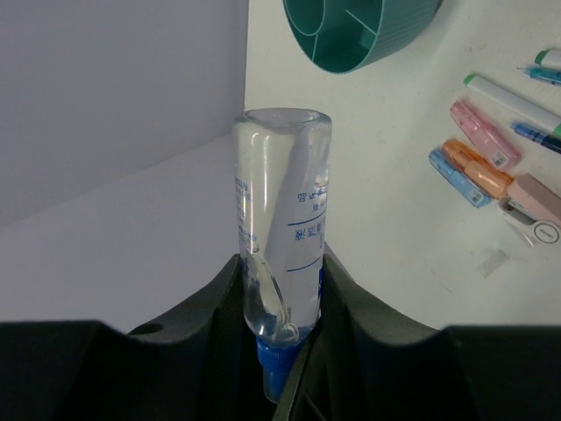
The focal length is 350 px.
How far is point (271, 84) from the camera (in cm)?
67.7
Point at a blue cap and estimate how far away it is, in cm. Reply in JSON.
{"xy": [277, 360], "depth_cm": 14.0}
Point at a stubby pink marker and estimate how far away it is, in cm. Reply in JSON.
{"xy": [479, 131], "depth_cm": 34.1}
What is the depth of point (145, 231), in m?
0.812
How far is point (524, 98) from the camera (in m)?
0.302
